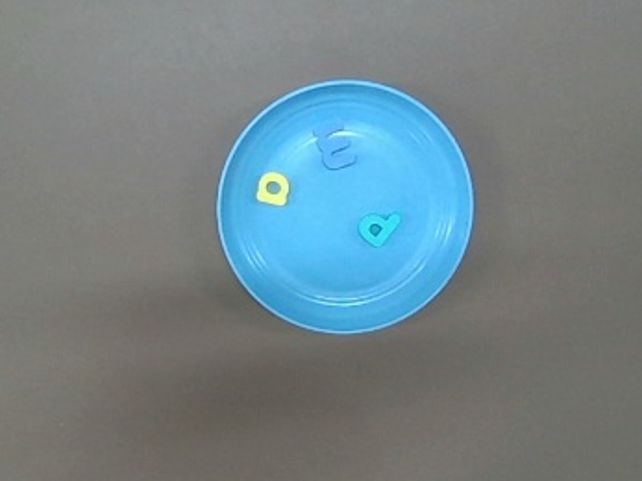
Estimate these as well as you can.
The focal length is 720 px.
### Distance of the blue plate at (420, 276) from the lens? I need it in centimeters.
Maybe 57.8 centimeters.

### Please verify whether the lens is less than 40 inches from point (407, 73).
yes

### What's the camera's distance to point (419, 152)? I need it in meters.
Approximately 0.567 meters.

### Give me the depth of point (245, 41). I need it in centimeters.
That's 55.3 centimeters.

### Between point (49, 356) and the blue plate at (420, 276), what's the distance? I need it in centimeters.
Approximately 31.5 centimeters.

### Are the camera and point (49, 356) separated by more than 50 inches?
no

